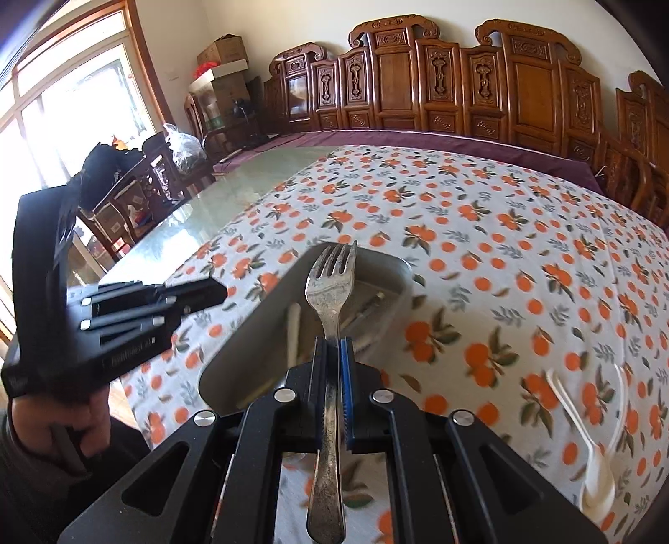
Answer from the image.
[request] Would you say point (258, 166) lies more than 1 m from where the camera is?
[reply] Nope.
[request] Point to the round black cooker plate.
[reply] This photo doesn't show any round black cooker plate.
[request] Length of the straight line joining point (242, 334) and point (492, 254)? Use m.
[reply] 0.312 m.
